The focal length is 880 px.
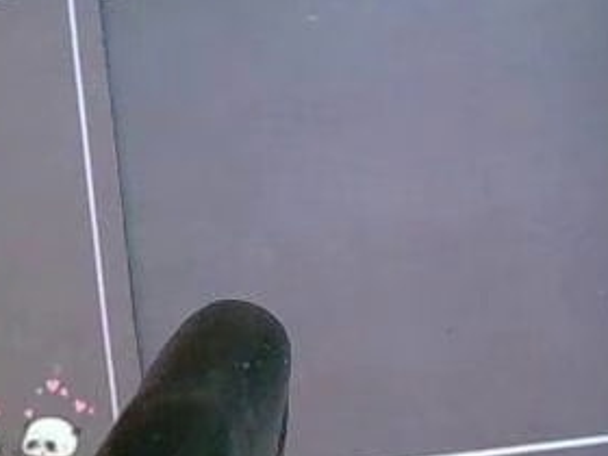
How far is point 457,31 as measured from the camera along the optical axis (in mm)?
679

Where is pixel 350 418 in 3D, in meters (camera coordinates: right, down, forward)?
(0.035, 0.141, 0.644)

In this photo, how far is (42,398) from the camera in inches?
27.60

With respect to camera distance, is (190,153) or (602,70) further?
(190,153)

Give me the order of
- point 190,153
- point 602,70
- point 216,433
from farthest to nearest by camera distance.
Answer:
1. point 190,153
2. point 602,70
3. point 216,433

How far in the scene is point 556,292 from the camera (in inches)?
24.55

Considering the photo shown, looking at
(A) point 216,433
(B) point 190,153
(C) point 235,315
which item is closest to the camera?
(A) point 216,433

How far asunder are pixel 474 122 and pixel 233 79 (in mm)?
193

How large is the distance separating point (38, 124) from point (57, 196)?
0.063 m

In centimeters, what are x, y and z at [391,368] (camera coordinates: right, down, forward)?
(6.6, 10.4, 64.3)

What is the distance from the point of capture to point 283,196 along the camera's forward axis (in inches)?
27.11

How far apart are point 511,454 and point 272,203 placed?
0.262 metres

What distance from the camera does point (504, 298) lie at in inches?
24.90

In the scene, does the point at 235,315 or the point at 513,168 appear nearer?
the point at 235,315

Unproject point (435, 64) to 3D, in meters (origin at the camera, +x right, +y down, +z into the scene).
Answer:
(0.101, -0.124, 0.679)

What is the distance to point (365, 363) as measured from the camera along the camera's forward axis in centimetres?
64.9

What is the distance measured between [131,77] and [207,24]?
7.4 centimetres

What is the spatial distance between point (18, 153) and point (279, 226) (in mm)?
227

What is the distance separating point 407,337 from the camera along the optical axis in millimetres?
645

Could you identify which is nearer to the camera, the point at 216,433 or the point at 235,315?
the point at 216,433

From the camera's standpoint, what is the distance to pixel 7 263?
28.74 inches

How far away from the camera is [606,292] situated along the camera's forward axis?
615 millimetres

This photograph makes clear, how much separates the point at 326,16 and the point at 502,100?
0.506 ft
